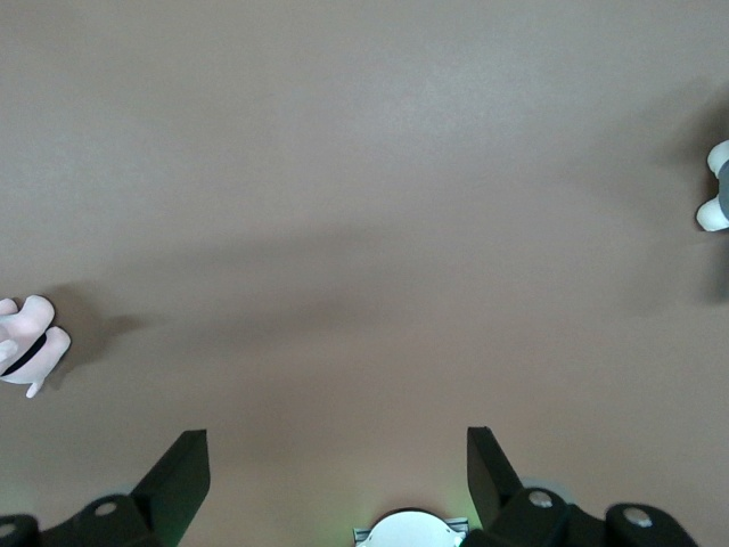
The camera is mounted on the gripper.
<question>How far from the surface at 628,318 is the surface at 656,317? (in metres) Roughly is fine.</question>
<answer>roughly 0.04 metres</answer>
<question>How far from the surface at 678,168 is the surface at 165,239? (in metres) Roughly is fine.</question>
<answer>roughly 0.68 metres</answer>
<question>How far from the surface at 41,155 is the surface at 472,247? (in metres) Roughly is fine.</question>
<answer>roughly 0.58 metres</answer>
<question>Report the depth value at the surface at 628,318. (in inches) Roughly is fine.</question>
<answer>It's about 24 inches away.</answer>
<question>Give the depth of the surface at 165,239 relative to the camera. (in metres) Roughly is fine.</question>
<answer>Roughly 0.60 metres.</answer>
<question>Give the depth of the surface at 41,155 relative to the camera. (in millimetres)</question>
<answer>Approximately 576 millimetres.</answer>
